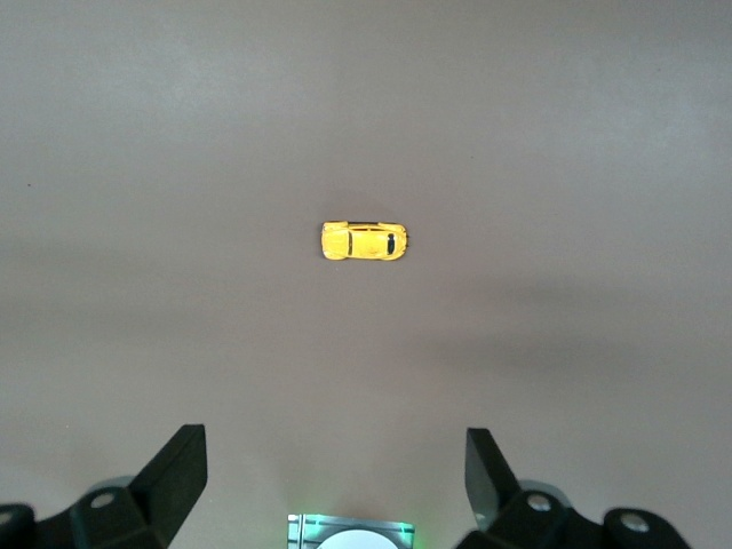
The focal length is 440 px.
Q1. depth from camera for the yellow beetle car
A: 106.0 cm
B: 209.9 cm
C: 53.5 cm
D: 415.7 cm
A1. C

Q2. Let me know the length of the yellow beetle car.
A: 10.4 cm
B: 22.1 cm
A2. A

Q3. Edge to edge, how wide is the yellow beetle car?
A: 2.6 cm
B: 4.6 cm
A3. B

